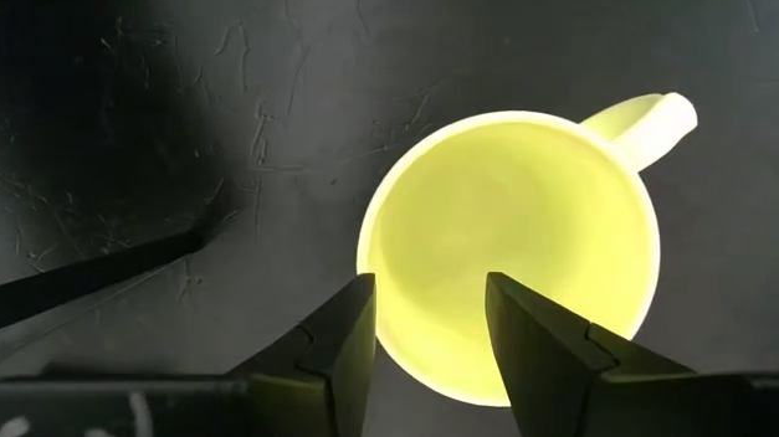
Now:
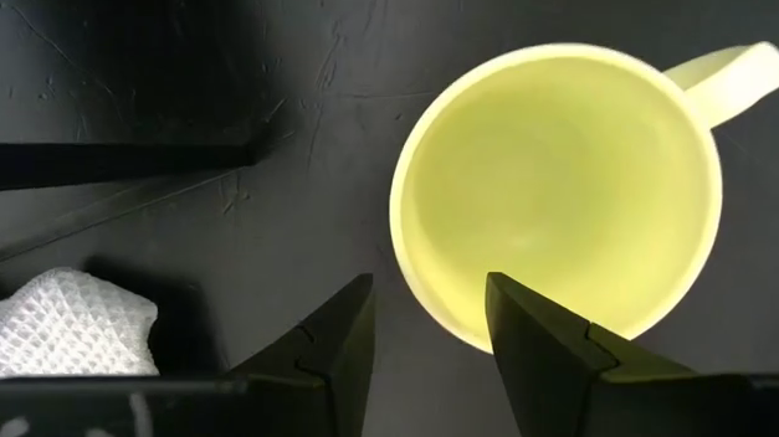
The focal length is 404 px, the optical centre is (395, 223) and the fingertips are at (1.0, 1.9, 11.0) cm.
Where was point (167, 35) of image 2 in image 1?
[98, 137]
